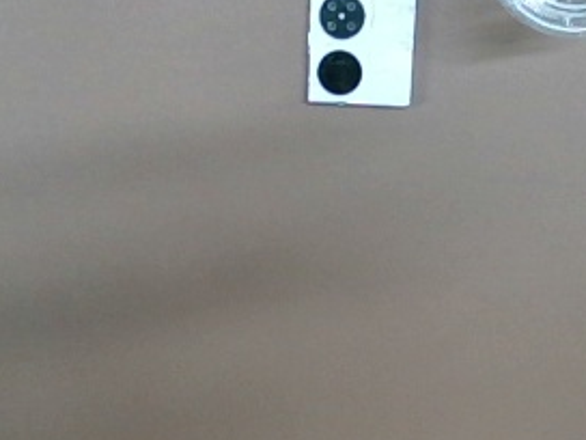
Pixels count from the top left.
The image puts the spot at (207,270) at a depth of 65 cm.
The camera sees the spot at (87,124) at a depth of 63 cm.
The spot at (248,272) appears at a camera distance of 65 cm.
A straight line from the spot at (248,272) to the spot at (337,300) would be 7 cm long.
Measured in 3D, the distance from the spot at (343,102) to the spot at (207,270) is 17 cm.
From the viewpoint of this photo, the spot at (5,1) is 61 cm away.
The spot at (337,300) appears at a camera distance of 65 cm.
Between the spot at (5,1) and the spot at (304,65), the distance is 22 cm.
